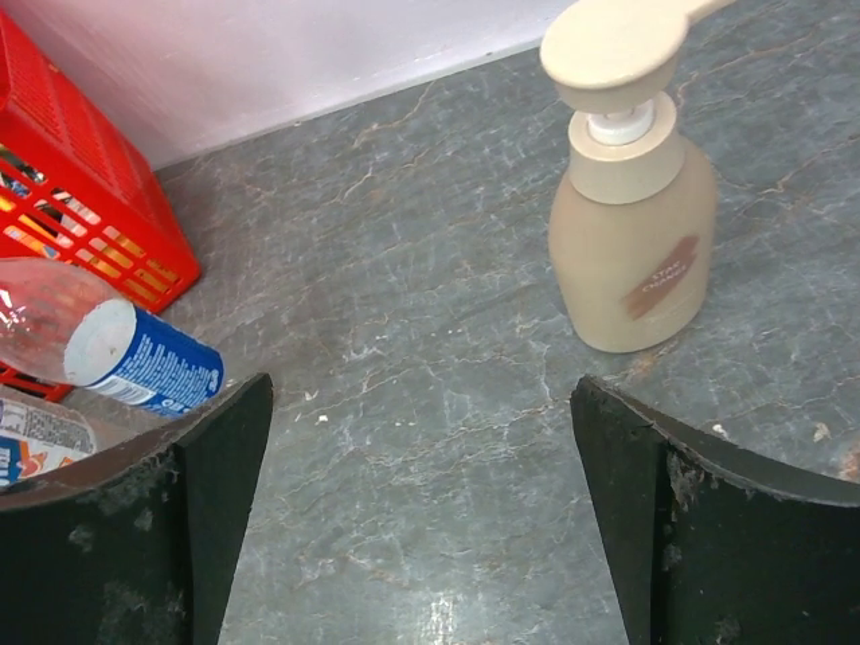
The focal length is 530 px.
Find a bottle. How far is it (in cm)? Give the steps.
Position in the image: (70, 329)
Edges: (91, 389), (119, 294)
Span in pixels = sqrt((119 - 91)^2 + (389 - 294)^2) = 99 px
Physical span ≈ 5.7 cm
Distance = focal length * physical span / span in pixels = 530 * 5.7 / 99 = 30.5 cm
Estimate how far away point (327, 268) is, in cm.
47.1
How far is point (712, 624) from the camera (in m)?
0.080
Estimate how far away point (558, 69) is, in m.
0.179
